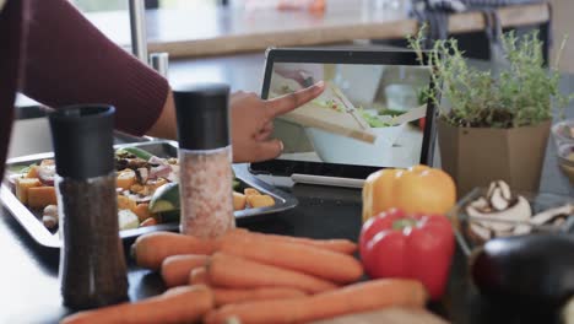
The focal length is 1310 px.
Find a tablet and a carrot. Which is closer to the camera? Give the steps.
Tablet: pixel (351, 114), depth ≈ 181.2 cm
Carrot: pixel (294, 257), depth ≈ 140.2 cm
Depths: 140.2 < 181.2
Closer to the camera: carrot
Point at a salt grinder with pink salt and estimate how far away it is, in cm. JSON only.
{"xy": [205, 160], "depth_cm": 144.8}
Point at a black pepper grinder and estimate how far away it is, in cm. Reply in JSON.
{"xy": [88, 206], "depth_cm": 138.6}
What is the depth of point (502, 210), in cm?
146.4
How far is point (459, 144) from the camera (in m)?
1.632
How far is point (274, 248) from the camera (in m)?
1.408
